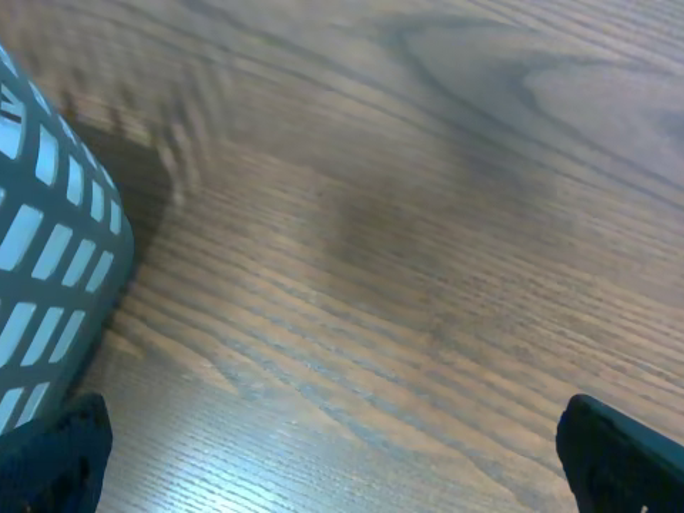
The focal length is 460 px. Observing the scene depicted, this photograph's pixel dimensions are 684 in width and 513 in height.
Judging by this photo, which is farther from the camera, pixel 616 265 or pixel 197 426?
pixel 616 265

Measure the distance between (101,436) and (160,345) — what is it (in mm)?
183

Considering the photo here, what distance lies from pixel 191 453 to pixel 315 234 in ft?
0.469

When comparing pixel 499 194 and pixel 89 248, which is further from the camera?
pixel 499 194

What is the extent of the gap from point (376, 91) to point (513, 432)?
0.223m

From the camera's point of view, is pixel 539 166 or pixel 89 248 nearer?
pixel 89 248

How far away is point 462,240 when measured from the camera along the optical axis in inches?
11.11

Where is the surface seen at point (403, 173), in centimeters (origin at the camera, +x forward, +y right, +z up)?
(29.2, 3.9, 5.2)

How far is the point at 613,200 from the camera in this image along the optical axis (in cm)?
28.9

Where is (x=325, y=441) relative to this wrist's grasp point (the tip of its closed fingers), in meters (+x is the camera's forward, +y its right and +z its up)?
(0.160, -0.006, -0.068)

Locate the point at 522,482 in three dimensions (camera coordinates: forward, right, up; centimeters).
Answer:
(25.1, 9.8, -12.3)

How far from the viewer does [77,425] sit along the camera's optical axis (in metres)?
0.084

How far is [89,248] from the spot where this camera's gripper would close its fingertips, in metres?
0.160

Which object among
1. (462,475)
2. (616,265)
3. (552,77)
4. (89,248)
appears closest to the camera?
(89,248)

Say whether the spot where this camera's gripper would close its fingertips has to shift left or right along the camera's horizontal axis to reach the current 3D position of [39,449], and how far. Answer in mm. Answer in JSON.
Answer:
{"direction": "left", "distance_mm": 46}

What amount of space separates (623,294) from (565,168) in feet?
0.275

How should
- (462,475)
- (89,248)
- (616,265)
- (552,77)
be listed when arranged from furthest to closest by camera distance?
1. (552,77)
2. (616,265)
3. (462,475)
4. (89,248)

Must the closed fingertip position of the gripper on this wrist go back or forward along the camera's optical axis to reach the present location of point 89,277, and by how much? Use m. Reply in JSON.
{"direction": "forward", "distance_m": 0.119}

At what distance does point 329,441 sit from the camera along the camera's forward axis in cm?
25.5

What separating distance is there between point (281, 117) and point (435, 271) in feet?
0.456

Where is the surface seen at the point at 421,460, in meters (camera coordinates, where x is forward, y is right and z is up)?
(0.253, 0.043, -0.112)

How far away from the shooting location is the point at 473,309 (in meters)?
0.273

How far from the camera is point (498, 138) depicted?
0.978 feet

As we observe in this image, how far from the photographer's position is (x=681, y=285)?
0.909ft

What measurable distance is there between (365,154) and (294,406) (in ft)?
0.521

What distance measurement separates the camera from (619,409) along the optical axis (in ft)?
0.854

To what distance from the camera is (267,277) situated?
27.6 cm
